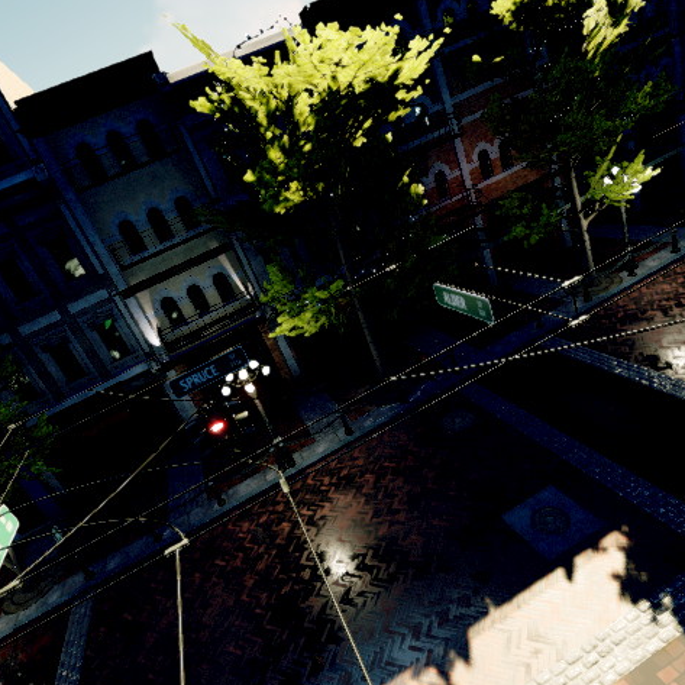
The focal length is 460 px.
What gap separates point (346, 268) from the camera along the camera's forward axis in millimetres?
13784

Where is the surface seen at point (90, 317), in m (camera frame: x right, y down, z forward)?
(-8.36, -0.83, 14.81)

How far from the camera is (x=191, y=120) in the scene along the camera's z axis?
46.4 feet

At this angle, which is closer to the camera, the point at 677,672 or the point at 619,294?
the point at 677,672

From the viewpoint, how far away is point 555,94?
12818mm

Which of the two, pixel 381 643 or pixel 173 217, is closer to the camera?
pixel 381 643

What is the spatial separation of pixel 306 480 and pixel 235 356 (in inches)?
200

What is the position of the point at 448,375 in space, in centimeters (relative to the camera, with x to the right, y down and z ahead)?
(336, 105, 1527)

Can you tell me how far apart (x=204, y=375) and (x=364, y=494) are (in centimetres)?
521

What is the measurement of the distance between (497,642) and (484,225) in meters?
15.2

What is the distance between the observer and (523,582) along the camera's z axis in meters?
8.74

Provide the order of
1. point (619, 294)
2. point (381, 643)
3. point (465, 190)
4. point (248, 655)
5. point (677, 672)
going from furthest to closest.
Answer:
point (465, 190) → point (619, 294) → point (248, 655) → point (381, 643) → point (677, 672)

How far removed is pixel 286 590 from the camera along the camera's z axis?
10316 millimetres

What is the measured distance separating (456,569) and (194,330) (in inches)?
442

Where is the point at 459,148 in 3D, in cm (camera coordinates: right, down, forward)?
(440, -741, 1775)

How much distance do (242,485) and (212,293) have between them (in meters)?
6.67

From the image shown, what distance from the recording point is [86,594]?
486 inches

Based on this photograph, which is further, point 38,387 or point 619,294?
point 619,294

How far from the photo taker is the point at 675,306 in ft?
47.7

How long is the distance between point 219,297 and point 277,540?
8.51 m

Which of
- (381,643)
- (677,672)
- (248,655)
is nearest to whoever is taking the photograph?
(677,672)

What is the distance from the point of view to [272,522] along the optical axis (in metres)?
12.3

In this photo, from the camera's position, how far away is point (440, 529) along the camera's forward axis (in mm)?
10347
